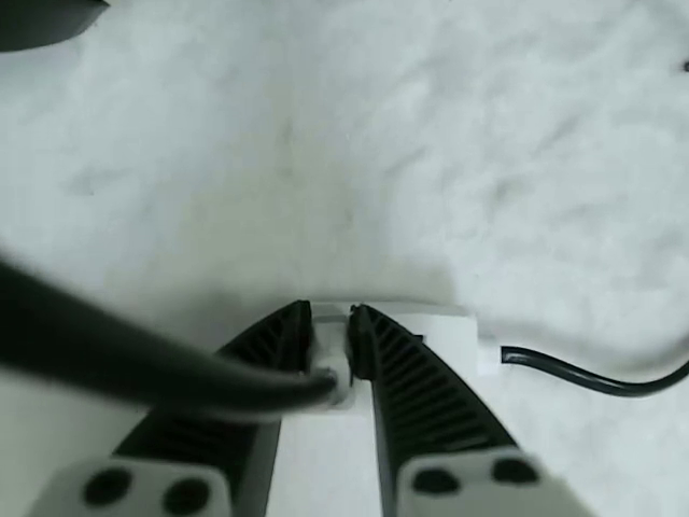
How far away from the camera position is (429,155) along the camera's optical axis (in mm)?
154

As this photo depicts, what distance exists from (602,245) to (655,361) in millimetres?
38

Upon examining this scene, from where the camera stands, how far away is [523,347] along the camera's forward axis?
148 mm

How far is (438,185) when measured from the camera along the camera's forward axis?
0.501 ft

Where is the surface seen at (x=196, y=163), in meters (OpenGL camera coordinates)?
(-0.045, 0.028, -0.154)

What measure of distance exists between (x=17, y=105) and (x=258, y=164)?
7.9cm

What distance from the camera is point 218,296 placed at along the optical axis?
149mm

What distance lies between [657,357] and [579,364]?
24 millimetres

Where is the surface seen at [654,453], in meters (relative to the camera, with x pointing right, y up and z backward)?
(0.094, -0.060, -0.145)

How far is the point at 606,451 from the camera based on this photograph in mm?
145

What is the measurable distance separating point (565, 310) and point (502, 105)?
0.067 metres

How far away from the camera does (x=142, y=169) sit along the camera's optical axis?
0.153 m

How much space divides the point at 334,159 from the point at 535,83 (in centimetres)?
6.8

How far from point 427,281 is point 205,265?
0.069 metres

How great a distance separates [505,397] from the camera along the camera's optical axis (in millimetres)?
147

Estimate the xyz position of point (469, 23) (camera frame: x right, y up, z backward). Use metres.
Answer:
(0.042, 0.074, -0.157)

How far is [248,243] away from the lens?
0.151 metres

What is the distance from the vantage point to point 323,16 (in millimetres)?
158
